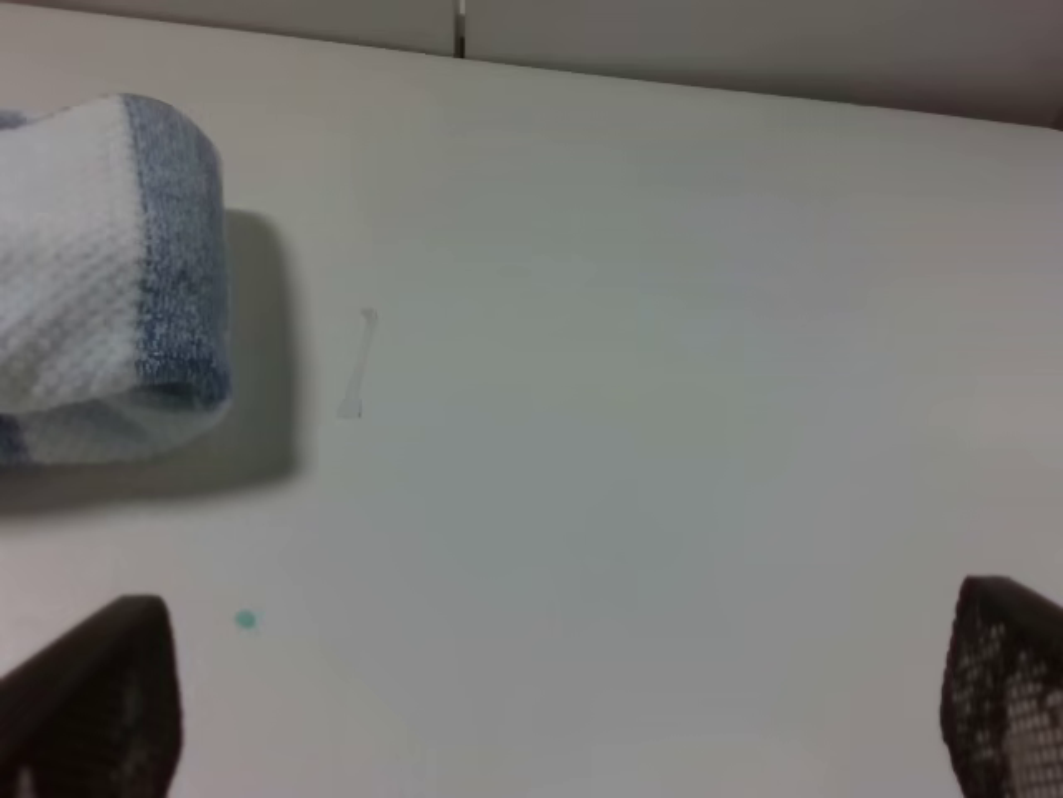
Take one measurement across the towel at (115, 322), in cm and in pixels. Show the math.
Actual span ~ 15.2 cm
Opposite edges: (115, 97), (115, 459)
Apparent span = 459 - 97 = 362 px
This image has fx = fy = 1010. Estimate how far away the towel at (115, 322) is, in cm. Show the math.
Depth = focal length * actual span / apparent span = 1010 * 15.2 / 362 = 42.4 cm
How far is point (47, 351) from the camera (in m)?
0.379
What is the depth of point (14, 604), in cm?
38.8
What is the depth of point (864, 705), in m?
0.390
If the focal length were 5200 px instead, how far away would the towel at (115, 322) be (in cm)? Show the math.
Depth = focal length * actual span / apparent span = 5200 * 15.2 / 362 = 218.3 cm
